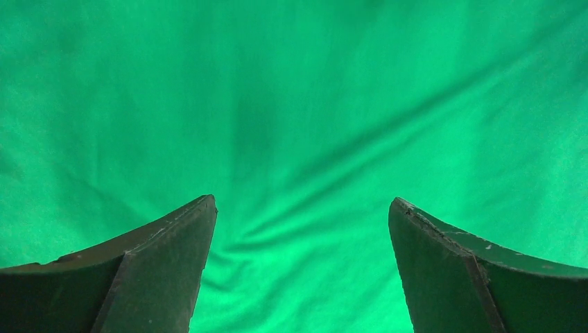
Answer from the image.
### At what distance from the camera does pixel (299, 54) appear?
I'd estimate 203 mm.

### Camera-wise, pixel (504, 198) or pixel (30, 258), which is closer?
Pixel (30, 258) is closer to the camera.

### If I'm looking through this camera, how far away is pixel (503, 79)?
259 mm or so.

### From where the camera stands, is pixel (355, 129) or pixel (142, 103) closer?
It's pixel (142, 103).

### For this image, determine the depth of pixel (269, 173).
Somewhere near 216 mm.

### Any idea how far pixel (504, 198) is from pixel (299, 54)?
Roughly 244 mm.

